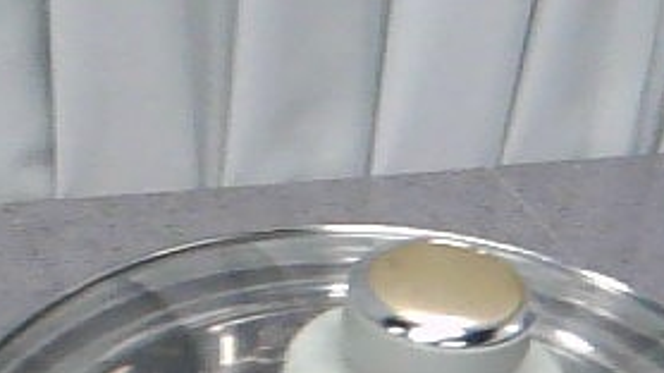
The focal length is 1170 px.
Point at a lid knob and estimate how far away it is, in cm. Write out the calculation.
Pixel: (438, 312)
Edges: (344, 314), (529, 339)
Size in the image = sqrt((529 - 344)^2 + (339 - 314)^2) = 187 px
True size ≈ 4.3 cm
Distance = focal length * true size / size in the image = 1170 * 4.3 / 187 = 26.9 cm
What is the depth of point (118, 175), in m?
0.67
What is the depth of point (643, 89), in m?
0.80
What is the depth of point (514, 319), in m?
0.27
